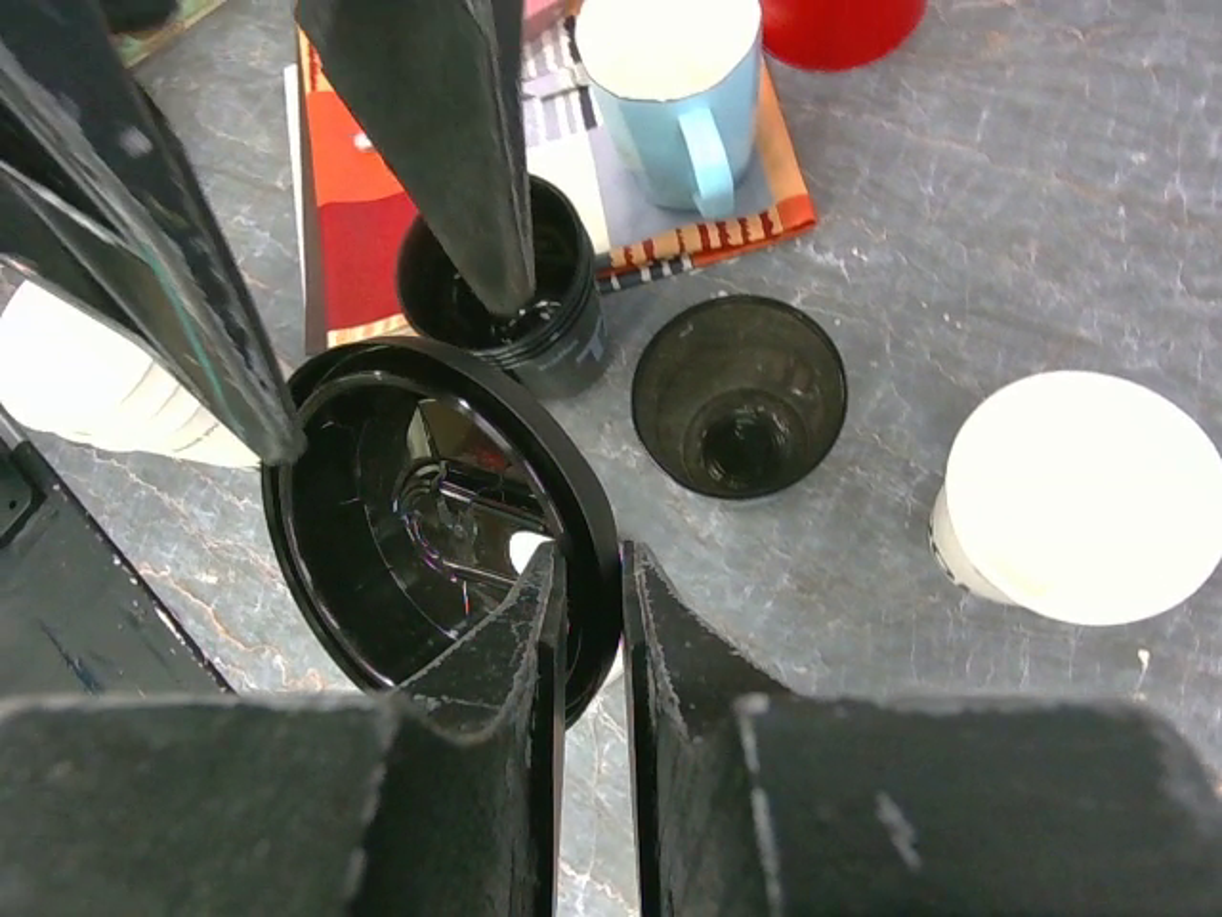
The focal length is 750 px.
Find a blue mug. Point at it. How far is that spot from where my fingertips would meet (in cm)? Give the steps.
Where the fingertips would meet: pixel (597, 564), depth ≈ 14.9 cm
Blue mug: pixel (690, 144), depth ≈ 33.0 cm
Forward = object depth - fingertip depth = 33.0 - 14.9 = 18.1 cm
Right of the fingertips ≈ 3.9 cm
Down from the fingertips ≈ -16.1 cm
Straight-line distance = sqrt(forward^2 + right^2 + down^2) = sqrt(18.1^2 + 3.9^2 + (-16.1)^2) = 24.5 cm
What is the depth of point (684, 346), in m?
0.34
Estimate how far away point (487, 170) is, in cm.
14.1
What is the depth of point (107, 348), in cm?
32.1
